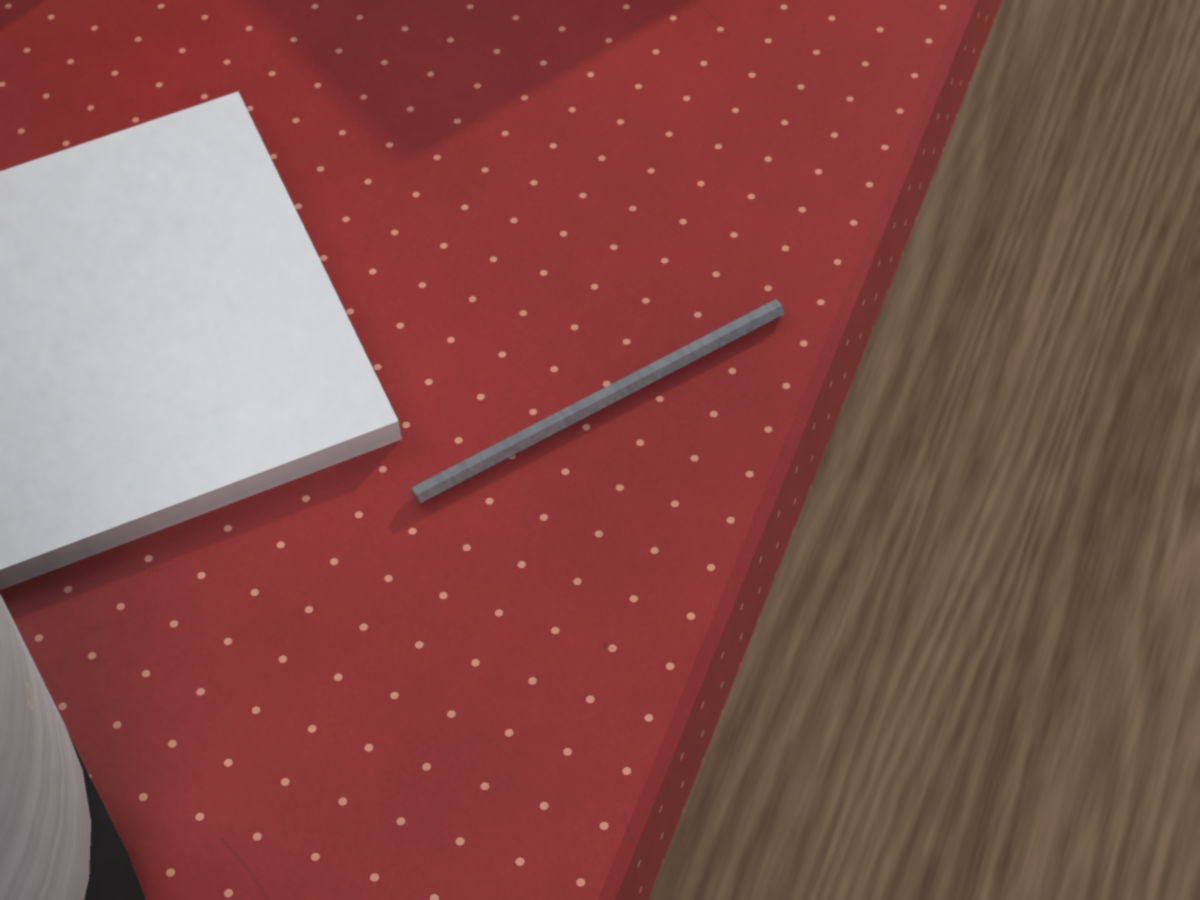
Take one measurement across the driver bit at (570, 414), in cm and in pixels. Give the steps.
Physical span: about 7.1 cm
Edge pixels: (413, 496), (781, 306)
Span in pixels = sqrt((781 - 413)^2 + (496 - 306)^2) = 414 px
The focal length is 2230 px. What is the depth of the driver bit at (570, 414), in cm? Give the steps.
Distance from the camera = focal length * physical span / span in pixels = 2230 * 7.1 / 414 = 38.2 cm
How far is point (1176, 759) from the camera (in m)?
1.14
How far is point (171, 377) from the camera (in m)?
0.37
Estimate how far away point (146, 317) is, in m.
0.38
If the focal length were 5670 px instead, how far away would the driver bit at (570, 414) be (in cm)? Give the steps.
Distance from the camera = focal length * physical span / span in pixels = 5670 * 7.1 / 414 = 97.2 cm
